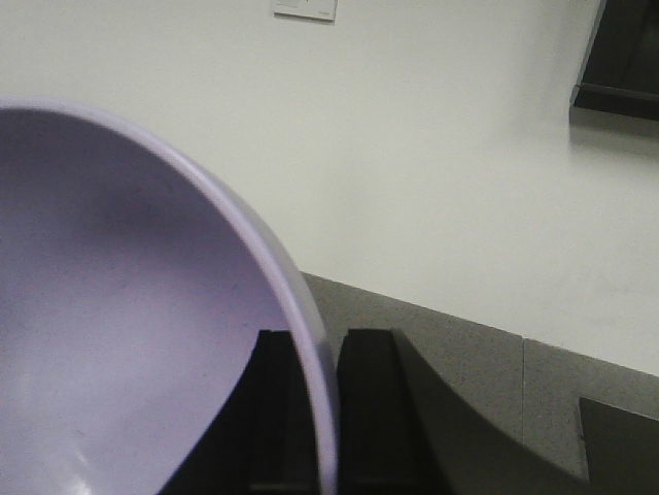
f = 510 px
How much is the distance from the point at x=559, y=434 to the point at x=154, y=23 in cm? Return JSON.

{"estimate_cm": 72.9}

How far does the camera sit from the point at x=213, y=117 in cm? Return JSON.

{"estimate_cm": 74.9}

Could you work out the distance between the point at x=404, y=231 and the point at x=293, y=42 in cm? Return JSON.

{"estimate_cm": 29.1}

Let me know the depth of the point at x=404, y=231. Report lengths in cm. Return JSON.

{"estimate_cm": 70.1}

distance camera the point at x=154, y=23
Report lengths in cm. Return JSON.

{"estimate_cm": 73.6}

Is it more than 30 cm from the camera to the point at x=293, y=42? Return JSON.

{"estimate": true}

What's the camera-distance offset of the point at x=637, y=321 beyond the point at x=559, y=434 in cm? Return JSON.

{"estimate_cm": 11.0}

